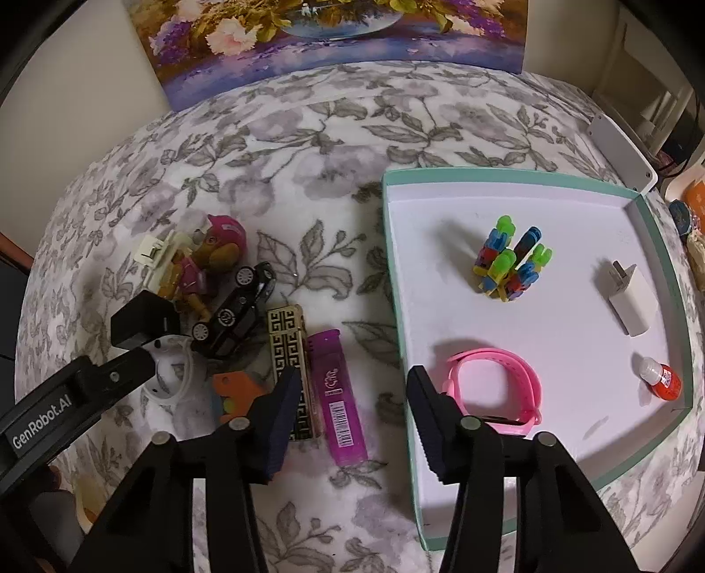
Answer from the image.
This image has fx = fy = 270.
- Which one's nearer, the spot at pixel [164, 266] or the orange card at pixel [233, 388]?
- The orange card at pixel [233, 388] is in front.
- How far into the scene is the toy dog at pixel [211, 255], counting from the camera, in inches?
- Around 6.4 inches.
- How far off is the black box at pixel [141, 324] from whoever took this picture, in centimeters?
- That's 14.1 centimeters.
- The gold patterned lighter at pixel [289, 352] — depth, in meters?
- Estimated at 0.151 meters.
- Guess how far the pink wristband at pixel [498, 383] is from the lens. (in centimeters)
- Estimated at 14.2 centimeters.
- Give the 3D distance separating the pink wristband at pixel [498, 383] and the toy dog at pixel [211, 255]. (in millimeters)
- My estimate is 200 millimeters.
